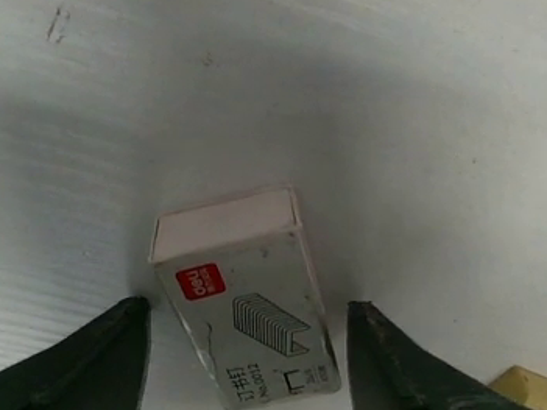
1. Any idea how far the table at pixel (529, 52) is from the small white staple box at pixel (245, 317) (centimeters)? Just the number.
7.6
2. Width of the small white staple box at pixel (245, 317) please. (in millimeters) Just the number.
29
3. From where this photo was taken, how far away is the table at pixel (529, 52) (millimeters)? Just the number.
110
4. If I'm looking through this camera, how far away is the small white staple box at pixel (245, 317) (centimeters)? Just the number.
13.2
